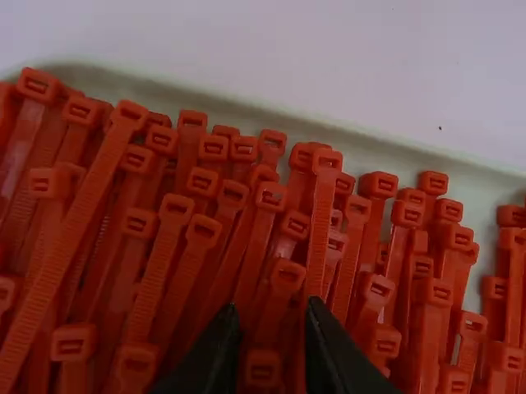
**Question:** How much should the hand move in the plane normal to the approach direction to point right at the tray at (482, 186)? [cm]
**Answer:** Shift 8.2 centimetres right and 2.3 centimetres up.

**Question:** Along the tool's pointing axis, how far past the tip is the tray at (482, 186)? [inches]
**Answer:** Roughly 1.7 inches.

